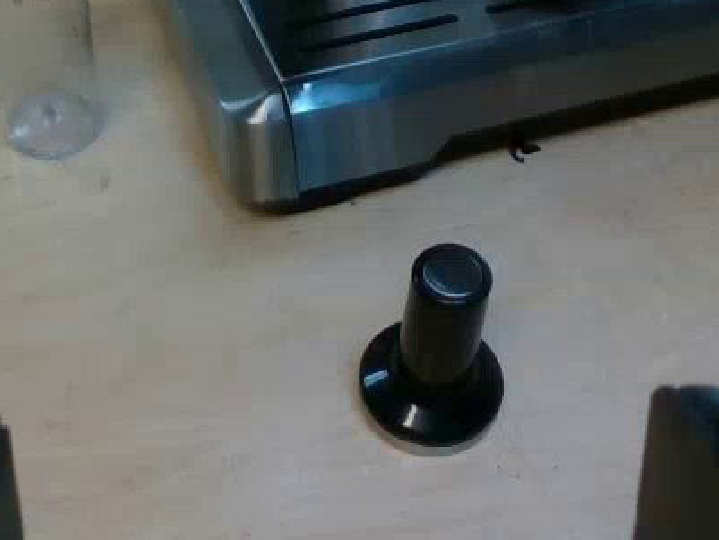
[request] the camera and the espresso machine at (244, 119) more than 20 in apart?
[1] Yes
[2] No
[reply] [2] No
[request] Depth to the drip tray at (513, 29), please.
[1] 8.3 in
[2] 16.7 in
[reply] [2] 16.7 in
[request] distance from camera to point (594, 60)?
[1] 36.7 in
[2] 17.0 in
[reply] [2] 17.0 in
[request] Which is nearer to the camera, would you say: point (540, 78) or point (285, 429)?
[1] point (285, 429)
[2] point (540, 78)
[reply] [1] point (285, 429)
